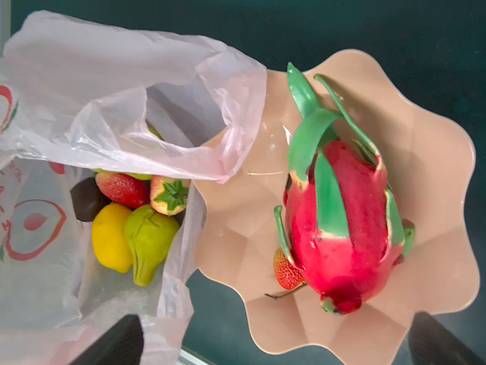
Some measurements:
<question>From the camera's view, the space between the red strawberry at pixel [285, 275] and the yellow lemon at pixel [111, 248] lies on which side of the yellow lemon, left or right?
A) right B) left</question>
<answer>A</answer>
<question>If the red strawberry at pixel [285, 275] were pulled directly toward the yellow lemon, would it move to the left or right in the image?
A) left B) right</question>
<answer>A</answer>
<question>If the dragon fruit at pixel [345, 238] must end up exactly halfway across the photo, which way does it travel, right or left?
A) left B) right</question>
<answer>A</answer>
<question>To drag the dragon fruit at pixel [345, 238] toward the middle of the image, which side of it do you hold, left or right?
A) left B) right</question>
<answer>A</answer>
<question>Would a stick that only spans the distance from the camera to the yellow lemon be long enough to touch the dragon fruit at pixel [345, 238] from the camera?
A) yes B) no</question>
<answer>A</answer>
